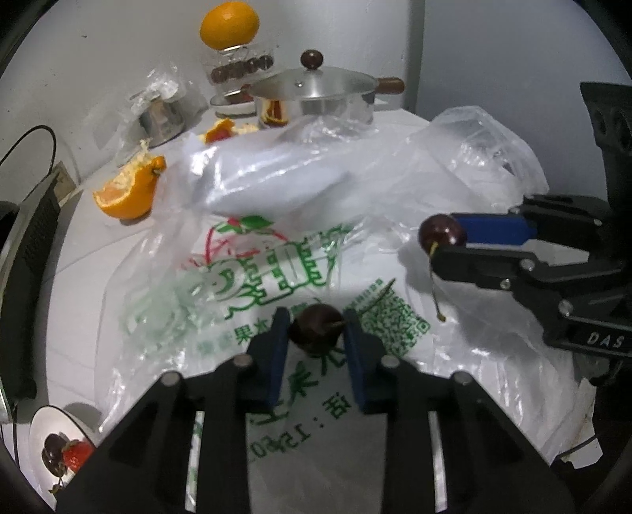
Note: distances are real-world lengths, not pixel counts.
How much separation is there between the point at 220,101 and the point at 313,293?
1.230 feet

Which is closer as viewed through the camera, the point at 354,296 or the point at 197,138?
the point at 197,138

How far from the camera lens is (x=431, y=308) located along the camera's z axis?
0.14 meters

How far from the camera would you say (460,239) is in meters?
0.11

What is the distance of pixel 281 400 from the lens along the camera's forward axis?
0.385 ft

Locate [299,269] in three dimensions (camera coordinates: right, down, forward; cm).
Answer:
(-1.0, 1.0, 16.5)

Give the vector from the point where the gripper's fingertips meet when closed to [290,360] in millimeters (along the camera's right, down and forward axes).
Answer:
(-13, 26, 1)

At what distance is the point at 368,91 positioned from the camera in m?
0.23

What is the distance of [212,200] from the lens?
0.323 ft

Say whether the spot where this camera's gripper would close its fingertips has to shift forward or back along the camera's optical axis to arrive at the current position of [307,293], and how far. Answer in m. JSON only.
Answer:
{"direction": "forward", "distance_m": 0.026}

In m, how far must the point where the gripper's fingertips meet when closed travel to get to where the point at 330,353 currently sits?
0.03

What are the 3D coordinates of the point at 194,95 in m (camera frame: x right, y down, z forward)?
(-0.232, -0.311, 0.353)

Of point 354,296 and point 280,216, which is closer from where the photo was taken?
point 280,216

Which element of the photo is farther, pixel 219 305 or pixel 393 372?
pixel 219 305

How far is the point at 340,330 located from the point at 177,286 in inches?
3.54

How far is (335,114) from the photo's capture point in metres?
0.24

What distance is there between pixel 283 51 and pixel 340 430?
2.068 feet

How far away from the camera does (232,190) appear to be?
10.1 cm

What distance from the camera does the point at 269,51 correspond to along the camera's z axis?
281 mm

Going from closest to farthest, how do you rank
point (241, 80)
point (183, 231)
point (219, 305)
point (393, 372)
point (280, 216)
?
point (393, 372), point (183, 231), point (280, 216), point (219, 305), point (241, 80)

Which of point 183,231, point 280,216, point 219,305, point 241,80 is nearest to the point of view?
point 183,231

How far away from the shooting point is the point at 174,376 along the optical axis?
0.06 metres

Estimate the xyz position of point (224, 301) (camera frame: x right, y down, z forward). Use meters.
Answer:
(-0.060, 0.031, 0.154)

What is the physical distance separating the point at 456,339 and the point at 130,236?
0.991 feet

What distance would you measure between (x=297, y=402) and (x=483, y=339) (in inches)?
4.97

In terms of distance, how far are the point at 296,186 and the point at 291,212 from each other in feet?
0.05

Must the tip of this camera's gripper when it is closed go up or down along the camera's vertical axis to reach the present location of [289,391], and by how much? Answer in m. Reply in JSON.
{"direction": "down", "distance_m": 0.042}
